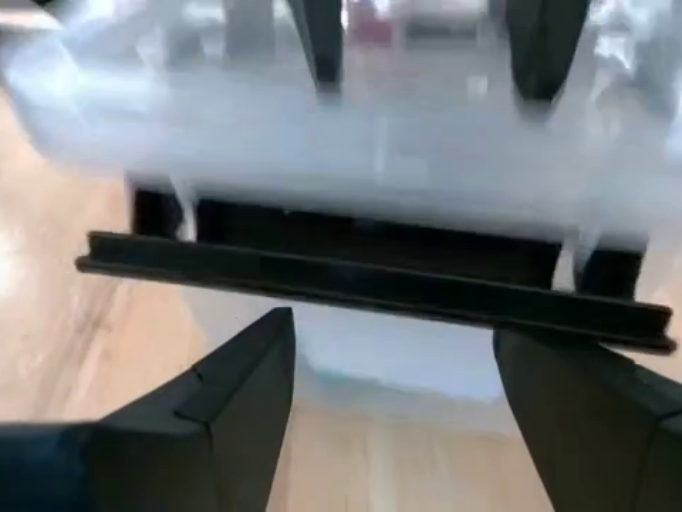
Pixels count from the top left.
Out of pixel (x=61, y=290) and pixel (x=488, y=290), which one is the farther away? Pixel (x=61, y=290).
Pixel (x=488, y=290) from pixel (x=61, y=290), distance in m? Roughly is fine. Around 0.26 metres.
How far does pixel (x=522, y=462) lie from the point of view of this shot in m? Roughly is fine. 0.19 metres.
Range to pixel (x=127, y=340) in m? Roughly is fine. 0.24 metres.
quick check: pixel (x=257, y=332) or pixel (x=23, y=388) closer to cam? Pixel (x=257, y=332) is the nearer one.
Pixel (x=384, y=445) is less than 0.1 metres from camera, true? Nope
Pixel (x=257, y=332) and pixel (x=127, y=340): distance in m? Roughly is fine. Looks like 0.18 metres.
